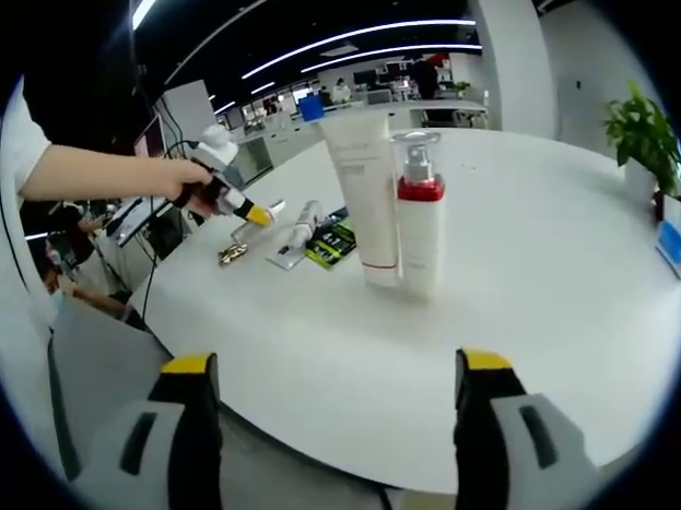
Tell me if the upright tube located at (363, 194) is beyond 150 mm from the camera.
1. No
2. Yes
2.
Depth of the surface at (315, 133) from the viewer?
1. 2523 mm
2. 1209 mm
3. 3644 mm
4. 1747 mm
1.
From the camera's point of view, which is nearer: the surface at (247, 163) or the surface at (305, 438)?
1. the surface at (247, 163)
2. the surface at (305, 438)
2.
Compute the depth of the collar located at (422, 190) in camera coordinates.
1. 161 mm
2. 93 mm
3. 278 mm
4. 53 mm
1.
Estimate the true distance between the upright tube located at (363, 194) and the surface at (413, 105).
1. 1649 mm
2. 2608 mm
2.
Find how much deeper the surface at (430, 323) is than the surface at (400, 193) in this image.
1. 12 mm
2. 22 mm
3. 7 mm
4. 40 mm
4.
Depth estimate for the surface at (413, 105), please.
1. 1327 mm
2. 5080 mm
3. 2076 mm
4. 3247 mm
3.
distance the collar located at (422, 190) and the surface at (430, 323)
1. 132 mm
2. 201 mm
1.
